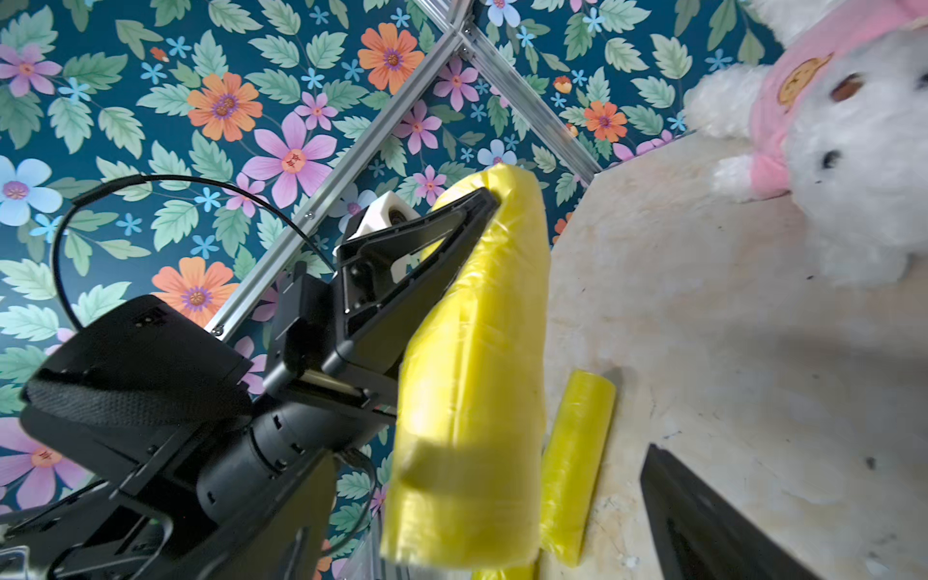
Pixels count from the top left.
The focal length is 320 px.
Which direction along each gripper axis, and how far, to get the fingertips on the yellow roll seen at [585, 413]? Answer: 8.7 cm right, 13.7 cm down and 14.7 cm forward.
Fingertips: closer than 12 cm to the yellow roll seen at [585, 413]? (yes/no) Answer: No.
